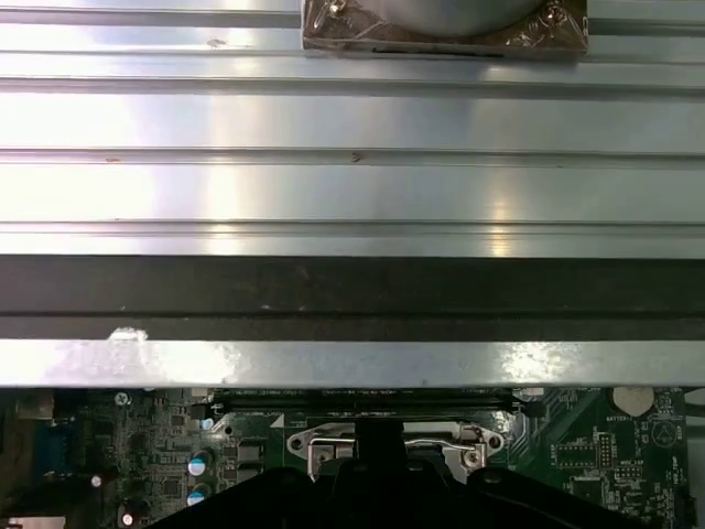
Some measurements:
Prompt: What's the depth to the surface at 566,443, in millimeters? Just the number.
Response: 209

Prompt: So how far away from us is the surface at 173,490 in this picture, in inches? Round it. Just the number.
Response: 8

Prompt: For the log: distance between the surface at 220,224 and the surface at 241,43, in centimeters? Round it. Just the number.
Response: 10

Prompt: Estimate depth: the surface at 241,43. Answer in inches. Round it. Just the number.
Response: 10

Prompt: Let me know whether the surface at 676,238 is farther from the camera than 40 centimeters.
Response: no

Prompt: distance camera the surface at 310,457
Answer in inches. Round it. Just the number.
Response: 8

